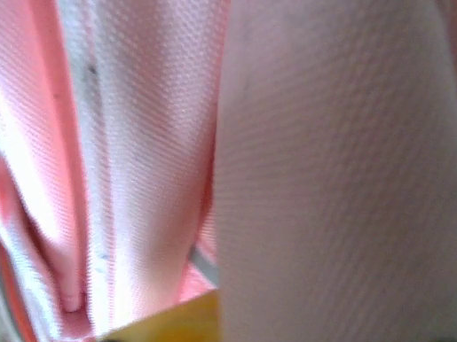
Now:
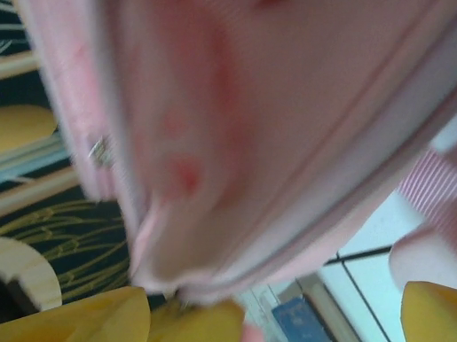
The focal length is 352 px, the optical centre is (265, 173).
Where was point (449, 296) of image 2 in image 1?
on the gripper
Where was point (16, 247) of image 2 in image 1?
out of view
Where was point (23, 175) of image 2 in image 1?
out of view
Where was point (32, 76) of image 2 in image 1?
out of view
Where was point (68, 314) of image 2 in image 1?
on the gripper
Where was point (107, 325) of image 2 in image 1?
on the gripper
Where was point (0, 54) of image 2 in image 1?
out of view
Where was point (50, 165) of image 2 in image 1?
out of view
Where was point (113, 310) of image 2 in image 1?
on the gripper
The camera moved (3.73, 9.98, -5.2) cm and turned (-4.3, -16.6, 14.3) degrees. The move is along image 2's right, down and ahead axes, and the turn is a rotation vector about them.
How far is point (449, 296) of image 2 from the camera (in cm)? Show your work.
Same point in image 1: it moves with the camera, so can't triangulate
Depth: about 7.9 cm
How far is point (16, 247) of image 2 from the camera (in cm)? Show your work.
Same point in image 1: out of view, so can't triangulate
Depth: about 68.5 cm
